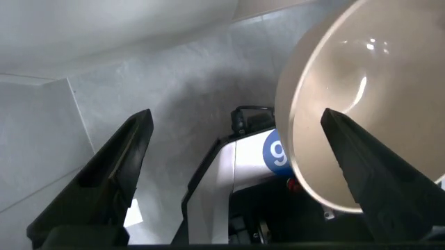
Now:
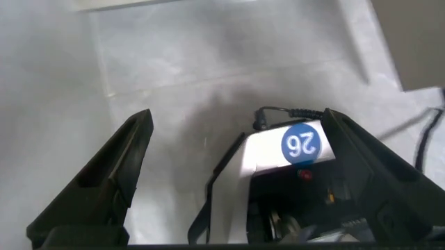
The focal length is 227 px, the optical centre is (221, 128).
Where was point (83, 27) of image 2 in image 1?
[49, 105]
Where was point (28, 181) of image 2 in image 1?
out of view
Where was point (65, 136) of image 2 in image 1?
out of view
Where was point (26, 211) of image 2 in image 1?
out of view
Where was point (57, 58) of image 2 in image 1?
[20, 175]
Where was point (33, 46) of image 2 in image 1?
out of view
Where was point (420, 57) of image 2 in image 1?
out of view
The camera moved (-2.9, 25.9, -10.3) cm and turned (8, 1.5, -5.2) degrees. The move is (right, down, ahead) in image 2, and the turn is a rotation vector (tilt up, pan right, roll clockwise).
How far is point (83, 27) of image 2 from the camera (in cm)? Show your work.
Match in image 1: (49, 105)
Lens distortion: small
Corrected for the turn = (49, 105) rotated by (-8, -1.5, 5.2) degrees = (43, 121)
Parallax in y = 121 - 27 = 94 px
Pixels from centre = 121 - 128 = -7 px
Depth = (focal length · move down - pixels from centre · move ahead) / parallax = (227 · 25.9 - (-7) · (-10.3)) / 94 = (5879.3 - 72.1) / 94 = 5807.2 / 94 = 61.8 cm
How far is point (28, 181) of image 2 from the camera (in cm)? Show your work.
Match in image 1: out of view, so can't triangulate
Estimated depth ≈ 36.2 cm
